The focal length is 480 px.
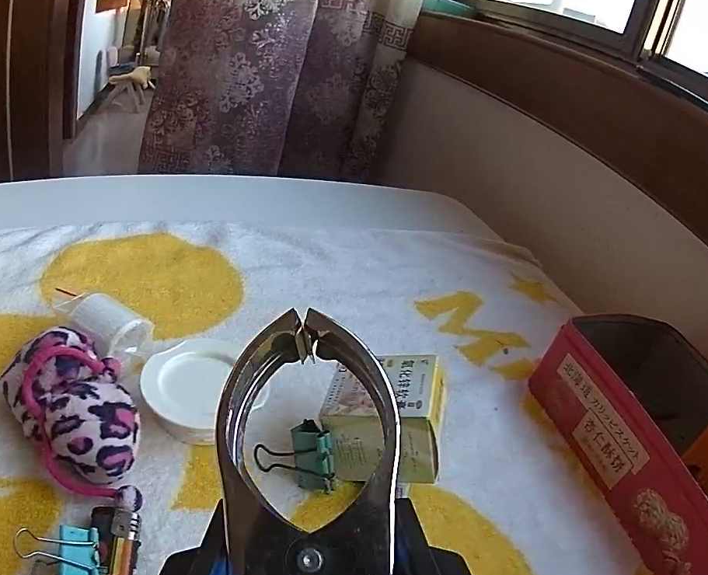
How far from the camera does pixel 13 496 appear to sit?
0.519 feet

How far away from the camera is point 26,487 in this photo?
0.16 m

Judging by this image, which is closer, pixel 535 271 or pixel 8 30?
pixel 535 271

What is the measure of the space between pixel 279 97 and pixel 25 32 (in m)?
1.13

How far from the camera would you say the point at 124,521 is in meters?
0.16

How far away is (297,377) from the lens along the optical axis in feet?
0.90

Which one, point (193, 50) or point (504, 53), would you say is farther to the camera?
point (193, 50)

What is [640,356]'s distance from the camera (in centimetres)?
38.3

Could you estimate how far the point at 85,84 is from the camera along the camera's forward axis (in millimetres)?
2587

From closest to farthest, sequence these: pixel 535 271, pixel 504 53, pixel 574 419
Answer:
pixel 574 419
pixel 535 271
pixel 504 53

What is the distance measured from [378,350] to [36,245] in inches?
11.27

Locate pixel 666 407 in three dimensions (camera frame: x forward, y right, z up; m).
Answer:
(0.354, 0.284, -0.091)

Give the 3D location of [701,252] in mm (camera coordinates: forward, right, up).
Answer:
(368, 329, 53)

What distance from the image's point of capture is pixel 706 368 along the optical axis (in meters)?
0.34

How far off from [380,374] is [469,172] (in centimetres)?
67.3

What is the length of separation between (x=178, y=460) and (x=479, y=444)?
6.64 inches

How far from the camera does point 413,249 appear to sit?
0.47m

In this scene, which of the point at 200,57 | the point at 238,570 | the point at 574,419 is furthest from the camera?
the point at 200,57

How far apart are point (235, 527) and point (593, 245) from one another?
0.52 m

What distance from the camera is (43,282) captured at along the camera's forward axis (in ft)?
0.95

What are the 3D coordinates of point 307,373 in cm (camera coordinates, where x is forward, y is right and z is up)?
(28.0, -2.8, -5.1)

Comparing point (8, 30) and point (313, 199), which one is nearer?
point (313, 199)

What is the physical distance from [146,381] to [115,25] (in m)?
4.03
